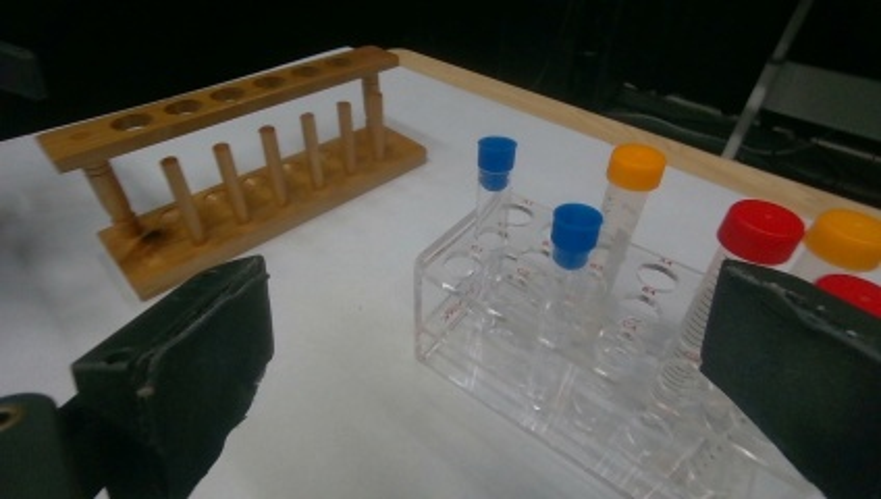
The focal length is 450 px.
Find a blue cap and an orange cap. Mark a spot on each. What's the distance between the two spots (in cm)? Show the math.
Blue cap: pixel (576, 217), depth ≈ 15.4 cm
Orange cap: pixel (842, 238), depth ≈ 14.3 cm
Gap across the image ≈ 8.2 cm
Depth gap = 15.4 - 14.3 = 1.1 cm
Straight-line distance = sqrt(gap across the image^2 + depth gap^2) = sqrt(8.2^2 + 1.1^2) = 8.3 cm
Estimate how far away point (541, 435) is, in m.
0.213
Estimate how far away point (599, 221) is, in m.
0.151
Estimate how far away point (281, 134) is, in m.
0.432
